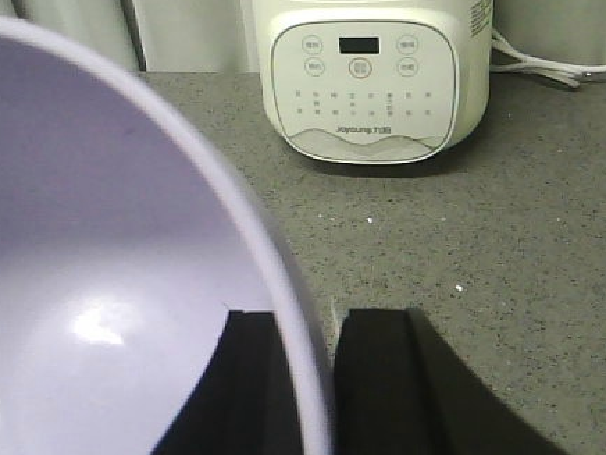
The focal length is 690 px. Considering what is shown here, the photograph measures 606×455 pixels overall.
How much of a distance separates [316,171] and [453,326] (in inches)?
8.11

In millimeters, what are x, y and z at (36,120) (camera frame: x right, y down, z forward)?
(-51, -21, 134)

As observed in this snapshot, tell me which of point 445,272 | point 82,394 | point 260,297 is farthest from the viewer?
point 445,272

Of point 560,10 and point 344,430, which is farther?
point 560,10

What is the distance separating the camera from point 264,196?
59.9 cm

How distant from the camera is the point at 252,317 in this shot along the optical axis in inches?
4.32

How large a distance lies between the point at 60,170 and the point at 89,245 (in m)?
0.020

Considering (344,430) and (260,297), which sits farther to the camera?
(260,297)

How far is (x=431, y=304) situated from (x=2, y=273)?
1.203ft

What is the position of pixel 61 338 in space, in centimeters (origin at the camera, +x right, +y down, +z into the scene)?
(-5.5, 2.5, 16.2)

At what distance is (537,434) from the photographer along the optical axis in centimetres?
8.0

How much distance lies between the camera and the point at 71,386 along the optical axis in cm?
16.1

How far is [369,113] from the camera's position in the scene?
0.550 meters

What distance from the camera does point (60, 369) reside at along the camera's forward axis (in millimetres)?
162

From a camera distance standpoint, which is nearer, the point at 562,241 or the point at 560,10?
the point at 562,241

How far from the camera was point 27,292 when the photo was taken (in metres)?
0.162

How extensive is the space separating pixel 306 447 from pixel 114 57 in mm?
782

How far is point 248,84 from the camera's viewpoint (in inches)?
29.51

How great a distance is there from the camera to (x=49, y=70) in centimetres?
12.1

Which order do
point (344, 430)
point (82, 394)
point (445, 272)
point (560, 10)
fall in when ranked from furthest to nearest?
point (560, 10) → point (445, 272) → point (82, 394) → point (344, 430)

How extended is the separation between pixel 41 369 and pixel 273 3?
415 mm

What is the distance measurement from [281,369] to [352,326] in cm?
1.7

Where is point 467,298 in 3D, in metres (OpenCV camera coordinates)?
(0.116, 0.050, 0.488)
